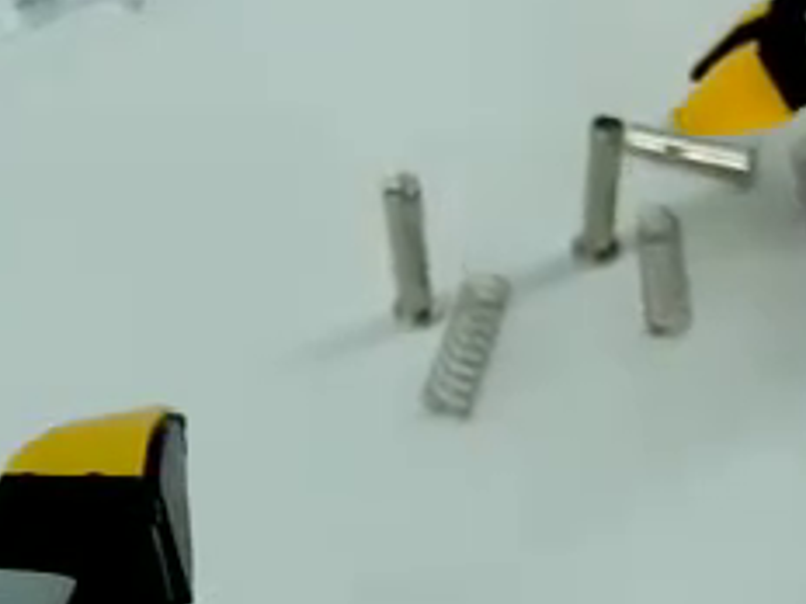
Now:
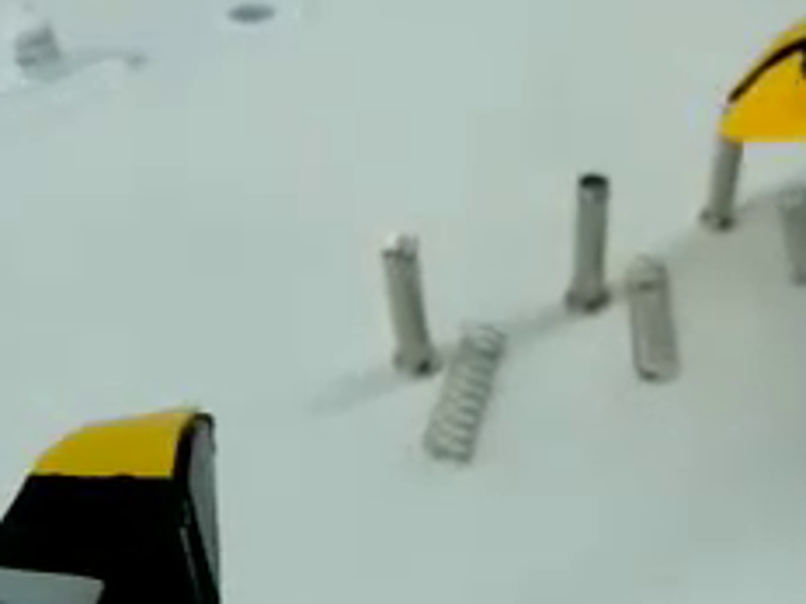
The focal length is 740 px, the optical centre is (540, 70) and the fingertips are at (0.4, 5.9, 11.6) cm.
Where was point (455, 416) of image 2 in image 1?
[456, 368]
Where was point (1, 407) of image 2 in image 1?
out of view
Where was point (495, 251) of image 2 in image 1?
[500, 194]
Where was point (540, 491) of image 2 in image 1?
[544, 448]
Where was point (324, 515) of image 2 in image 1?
[319, 472]
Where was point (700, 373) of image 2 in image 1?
[711, 330]
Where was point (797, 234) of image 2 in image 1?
out of view
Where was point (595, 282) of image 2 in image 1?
[605, 232]
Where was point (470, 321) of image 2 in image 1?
[473, 268]
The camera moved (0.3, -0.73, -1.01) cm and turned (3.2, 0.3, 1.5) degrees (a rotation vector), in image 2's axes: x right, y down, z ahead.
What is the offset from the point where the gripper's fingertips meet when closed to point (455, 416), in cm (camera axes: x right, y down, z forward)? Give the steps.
Match in image 1: (456, 368)
Lens distortion: too large to triangulate
Estimated depth ≈ 22.9 cm
Right of the camera ≈ -2.9 cm
Down from the camera ≈ 11.7 cm
Offset = (right, down, depth) - fingertips = (-2.9, 11.7, 22.9) - (0.4, 5.9, 11.6) = (-3.3, 5.8, 11.3) cm
Between the fingers? no
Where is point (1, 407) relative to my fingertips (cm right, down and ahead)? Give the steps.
Match in image 1: out of view, so can't triangulate
Estimated depth ≈ 20.5 cm
Right of the camera ≈ -20.6 cm
Down from the camera ≈ 12.9 cm
Offset = (right, down, depth) - fingertips = (-20.6, 12.9, 20.5) - (0.4, 5.9, 11.6) = (-21.0, 7.0, 8.9) cm
Between the fingers? no
